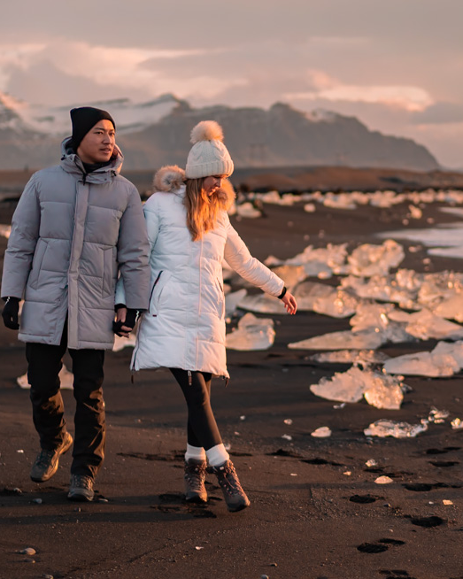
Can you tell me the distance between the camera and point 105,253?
4.83 meters

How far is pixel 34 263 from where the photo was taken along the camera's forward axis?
4.80 meters

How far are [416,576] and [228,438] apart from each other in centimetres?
252

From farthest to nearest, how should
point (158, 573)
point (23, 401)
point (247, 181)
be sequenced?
point (247, 181) > point (23, 401) > point (158, 573)

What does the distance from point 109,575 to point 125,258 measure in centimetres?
161

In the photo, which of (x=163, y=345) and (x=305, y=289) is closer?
(x=163, y=345)

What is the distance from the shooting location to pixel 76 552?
4.05 m

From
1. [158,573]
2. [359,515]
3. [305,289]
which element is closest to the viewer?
[158,573]

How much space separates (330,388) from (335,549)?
10.1 ft

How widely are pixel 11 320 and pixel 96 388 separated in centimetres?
56

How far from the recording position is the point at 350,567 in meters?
3.94

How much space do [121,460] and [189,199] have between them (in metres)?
1.67

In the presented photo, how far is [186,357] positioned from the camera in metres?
4.72

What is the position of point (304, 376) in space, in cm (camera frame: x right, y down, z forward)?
(59, 71, 794)

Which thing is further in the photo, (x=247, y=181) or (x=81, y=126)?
(x=247, y=181)

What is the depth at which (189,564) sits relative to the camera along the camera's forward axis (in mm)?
3956

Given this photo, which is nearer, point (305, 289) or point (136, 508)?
point (136, 508)

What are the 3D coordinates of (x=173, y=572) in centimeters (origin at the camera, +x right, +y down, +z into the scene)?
(-22, 110, 386)

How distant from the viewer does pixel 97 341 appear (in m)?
4.79

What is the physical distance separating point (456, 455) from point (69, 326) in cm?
246

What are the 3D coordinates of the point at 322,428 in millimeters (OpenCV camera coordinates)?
(596, 904, 6399)

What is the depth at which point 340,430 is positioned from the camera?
6.40 metres

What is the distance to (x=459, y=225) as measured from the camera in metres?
27.1
